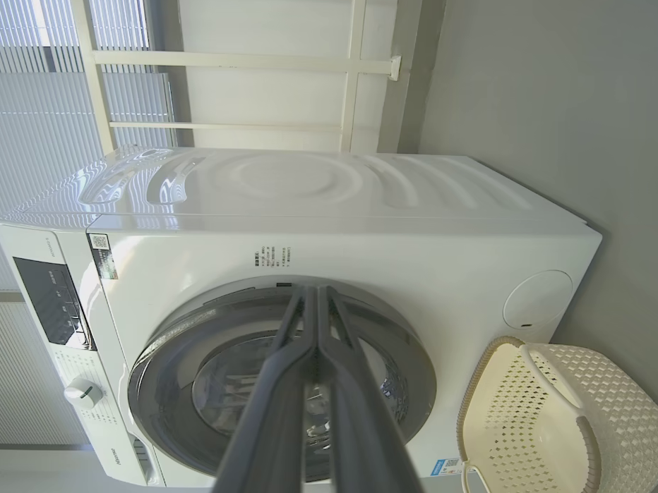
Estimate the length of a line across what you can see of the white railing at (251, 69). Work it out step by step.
True span ≈ 95.3 cm
Edges: (84, 69), (399, 69)
Span in pixels = 399 − 84 = 315 px
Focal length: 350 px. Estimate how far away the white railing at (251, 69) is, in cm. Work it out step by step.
Distance = focal length × true span / span in pixels = 350 × 95.3 / 315 = 105.9 cm
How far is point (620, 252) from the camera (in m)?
0.443
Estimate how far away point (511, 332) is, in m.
0.513
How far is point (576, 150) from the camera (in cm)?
51.7
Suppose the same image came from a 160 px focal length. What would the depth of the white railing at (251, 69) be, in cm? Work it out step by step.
Distance = focal length × true span / span in pixels = 160 × 95.3 / 315 = 48.4 cm
